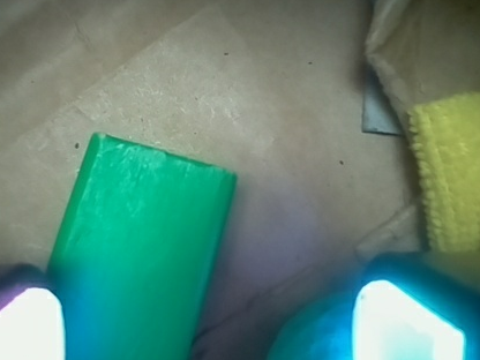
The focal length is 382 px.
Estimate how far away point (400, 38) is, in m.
0.08
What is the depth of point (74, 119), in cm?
8.6
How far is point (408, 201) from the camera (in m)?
0.08
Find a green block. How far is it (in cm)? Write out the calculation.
Pixel: (139, 268)
Edges: (48, 272), (198, 315)
Apparent size = √((198 - 48)² + (315 - 272)²) = 156 px
Real size ≈ 3.0 cm
Depth = focal length × real size / apparent size = 382 × 3.0 / 156 = 7.3 cm
